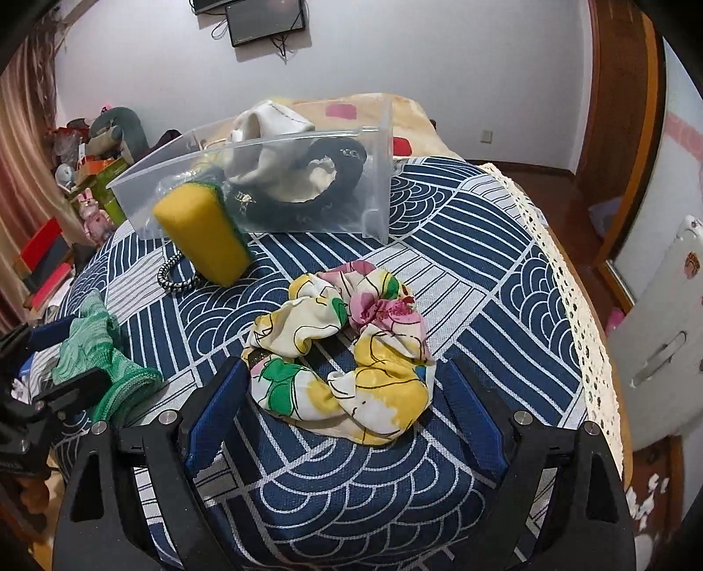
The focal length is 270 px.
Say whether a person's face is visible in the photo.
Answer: No, there isn't one.
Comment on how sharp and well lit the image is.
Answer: The image is evenly lit and reasonably clear, with some wide-angle distortion and dark corners.
Point [146, 400] is how far from the camera?
Answer: 0.110 metres
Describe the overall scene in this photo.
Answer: A gripper with dark jaws and blue pads reaches over a table covered by a navy and white patterned cloth with a lace edge. A floral scrunchie lies between the jaws, with a yellow and green sponge, a dark beaded hair tie, a green knitted item and a clear plastic bin around it. Behind the table are a pale wall, a curtain, a cluttered corner and a brown door.
Report the depth value at the floral scrunchie at [343, 351].
Answer: 0.121 metres
